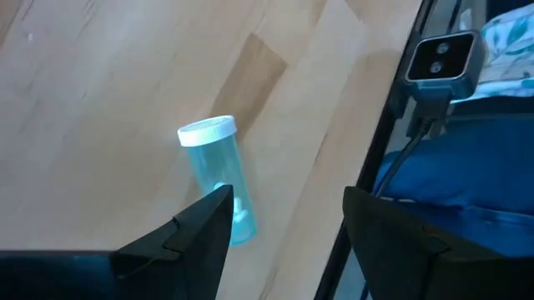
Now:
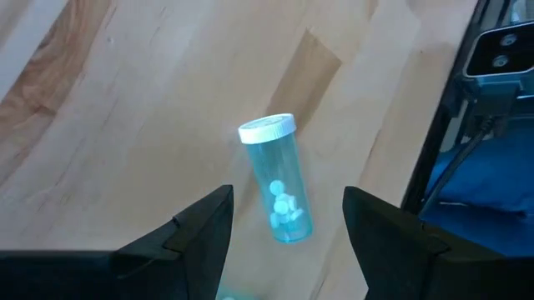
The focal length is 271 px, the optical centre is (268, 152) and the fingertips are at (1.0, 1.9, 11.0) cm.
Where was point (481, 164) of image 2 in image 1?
[422, 162]
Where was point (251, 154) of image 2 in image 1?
[192, 157]
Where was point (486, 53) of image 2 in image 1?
[424, 60]
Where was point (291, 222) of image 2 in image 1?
[235, 224]
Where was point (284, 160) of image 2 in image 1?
[227, 162]
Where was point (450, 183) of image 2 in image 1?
[395, 181]
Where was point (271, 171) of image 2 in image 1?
[213, 174]
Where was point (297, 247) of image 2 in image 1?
[242, 249]
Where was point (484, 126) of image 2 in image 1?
[422, 127]
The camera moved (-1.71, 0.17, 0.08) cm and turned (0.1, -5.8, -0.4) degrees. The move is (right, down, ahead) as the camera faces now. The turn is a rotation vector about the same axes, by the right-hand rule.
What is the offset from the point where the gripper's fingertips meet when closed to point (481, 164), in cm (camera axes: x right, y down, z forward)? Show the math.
In image 1: (422, 162)
Lens distortion: small, but the parallax is too slight for a reliable depth
Depth ≈ 22.1 cm
Right of the camera ≈ 17.6 cm
Down from the camera ≈ 1.0 cm
From the fingertips = (right, down, depth) − fingertips = (17.6, 1.0, 22.1) − (1.0, 1.9, 11.0) = (16.6, -0.9, 11.1) cm
Between the fingers? no
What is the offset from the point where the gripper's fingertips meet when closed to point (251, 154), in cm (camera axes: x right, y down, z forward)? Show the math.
In image 1: (192, 157)
Lens distortion: small
With the camera's turn undone = (192, 157) rotated by (-0.1, 5.8, 0.4) degrees = (221, 157)
Disparity in x = 221 − 251 = -30 px
Pixels from centre = 221 − 268 = -47 px
Depth = (focal length × move right − pixels from centre × move ahead) ÷ disparity = (271 × (-1.71) − (-47) × 0.08) ÷ (-30) = (-463.41 − (-3.76)) ÷ (-30) = -459.65 ÷ (-30) = 15.3 cm
Right of the camera = (x − centre x) × depth ÷ focal length = (251 − 268) × 15.3 ÷ 271 = -1.0 cm
Down from the camera = (y − centre y) × depth ÷ focal length = (154 − 152) × 15.3 ÷ 271 = 0.1 cm
From the fingertips = (right, down, depth) − fingertips = (-1.0, 0.1, 15.3) − (1.0, 1.9, 11.0) = (-2.0, -1.8, 4.3) cm
Between the fingers? no
